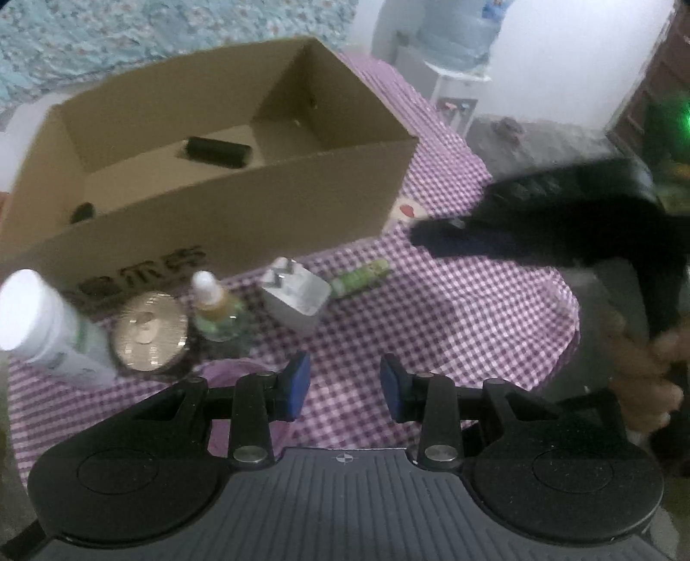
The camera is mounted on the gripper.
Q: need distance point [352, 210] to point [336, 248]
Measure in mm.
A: The estimated distance from point [336, 248] to point [352, 210] is 47 mm.
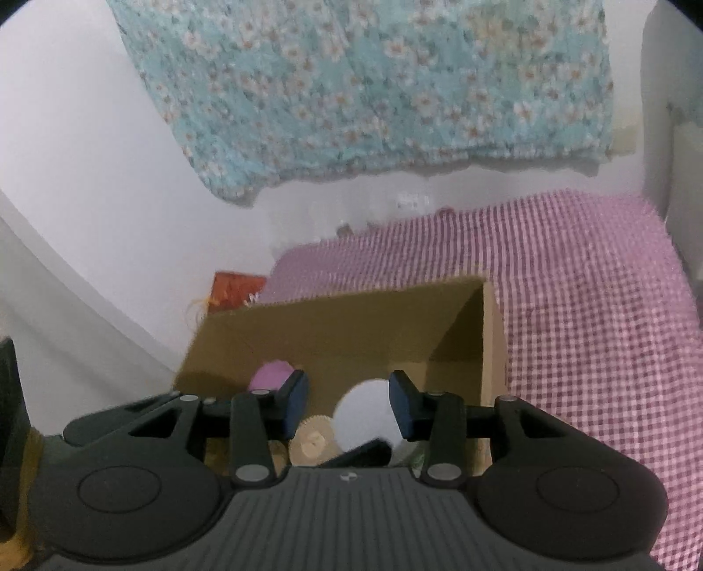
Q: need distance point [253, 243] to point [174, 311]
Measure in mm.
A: The estimated distance from point [174, 311] to point [253, 243] is 402 mm.
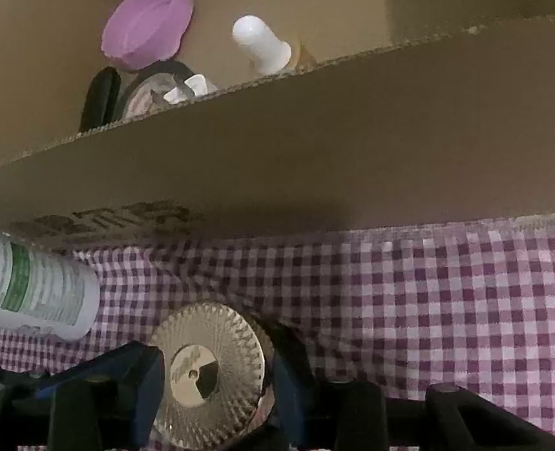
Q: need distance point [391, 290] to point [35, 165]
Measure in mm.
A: The estimated distance from point [35, 165] to point [391, 290] is 141 mm.
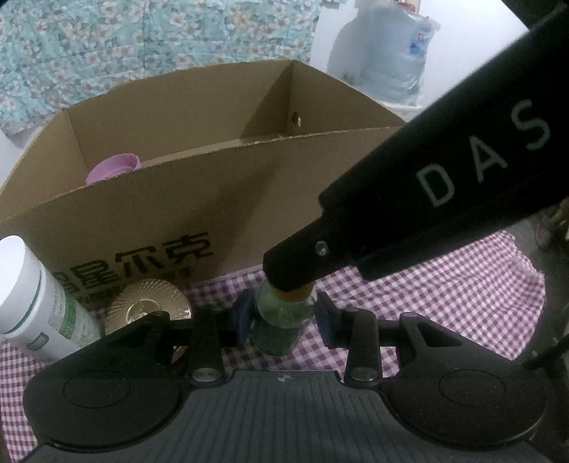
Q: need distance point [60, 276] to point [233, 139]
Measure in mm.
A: The estimated distance from point [233, 139] to point [60, 276] is 279 mm.
